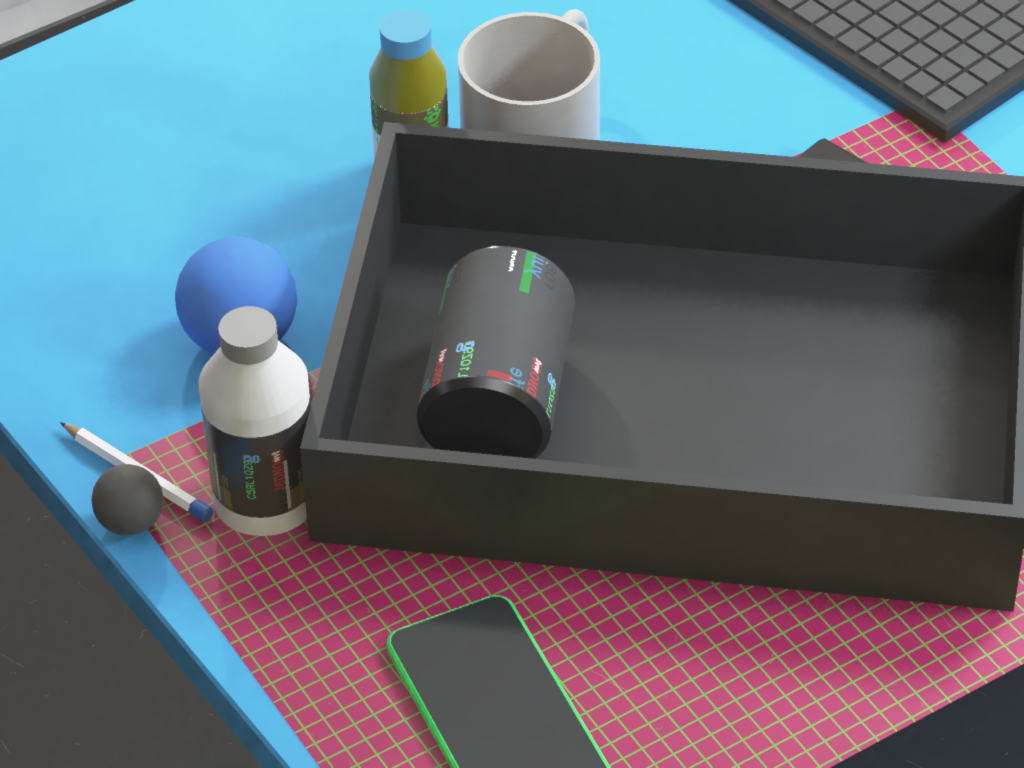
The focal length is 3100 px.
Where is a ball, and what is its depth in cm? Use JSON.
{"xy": [233, 286], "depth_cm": 173.3}
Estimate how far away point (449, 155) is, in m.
1.81
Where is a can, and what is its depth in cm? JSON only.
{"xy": [497, 354], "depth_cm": 167.4}
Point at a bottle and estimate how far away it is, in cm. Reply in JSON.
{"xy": [255, 425], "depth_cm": 162.5}
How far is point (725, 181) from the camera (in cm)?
179.2
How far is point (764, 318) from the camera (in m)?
1.79
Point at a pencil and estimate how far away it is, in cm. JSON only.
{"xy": [121, 458], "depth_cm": 171.7}
